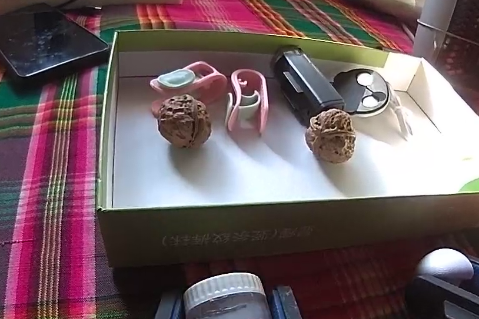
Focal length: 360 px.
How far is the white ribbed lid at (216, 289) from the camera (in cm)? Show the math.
Real size ≈ 2.5 cm
Edges: (183, 296), (260, 282)
Size in pixels = √((260 − 183)² + (296 − 282)²) = 78 px
Depth = focal length × real size ÷ size in pixels = 360 × 2.5 ÷ 78 = 11.5 cm
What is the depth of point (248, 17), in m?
0.344
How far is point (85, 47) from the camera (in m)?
0.238
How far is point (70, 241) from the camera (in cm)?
14.4
